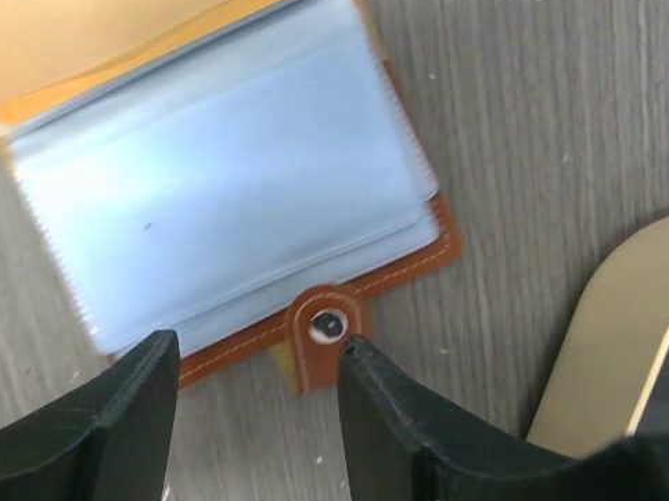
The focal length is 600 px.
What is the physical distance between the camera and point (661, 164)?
0.18m

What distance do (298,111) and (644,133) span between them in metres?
0.10

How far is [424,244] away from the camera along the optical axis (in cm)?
16.7

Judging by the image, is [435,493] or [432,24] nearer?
[435,493]

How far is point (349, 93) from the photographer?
0.15 m

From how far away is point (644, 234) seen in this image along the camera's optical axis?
0.575ft

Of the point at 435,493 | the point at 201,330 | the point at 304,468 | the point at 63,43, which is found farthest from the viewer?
the point at 304,468

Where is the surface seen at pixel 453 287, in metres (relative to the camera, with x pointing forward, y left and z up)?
(0.182, -0.035, -0.011)

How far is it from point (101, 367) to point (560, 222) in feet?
0.46

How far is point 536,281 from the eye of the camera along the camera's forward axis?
0.19 meters

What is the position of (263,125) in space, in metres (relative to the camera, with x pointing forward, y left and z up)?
(0.149, 0.018, 0.031)

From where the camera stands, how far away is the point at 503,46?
0.17m

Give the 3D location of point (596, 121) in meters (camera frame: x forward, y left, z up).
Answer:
(0.179, -0.073, 0.036)

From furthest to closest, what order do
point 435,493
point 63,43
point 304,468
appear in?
point 304,468 → point 63,43 → point 435,493

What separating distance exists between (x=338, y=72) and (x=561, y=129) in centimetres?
7.0

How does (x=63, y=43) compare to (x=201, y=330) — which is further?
(x=201, y=330)

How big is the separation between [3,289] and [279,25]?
10.5cm

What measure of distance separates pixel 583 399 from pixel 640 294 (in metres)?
0.03

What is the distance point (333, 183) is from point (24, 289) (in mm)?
92

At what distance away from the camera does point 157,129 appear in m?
0.14

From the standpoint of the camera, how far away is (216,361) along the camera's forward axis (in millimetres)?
164

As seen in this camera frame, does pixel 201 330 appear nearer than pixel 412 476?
No

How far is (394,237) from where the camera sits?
0.16 metres
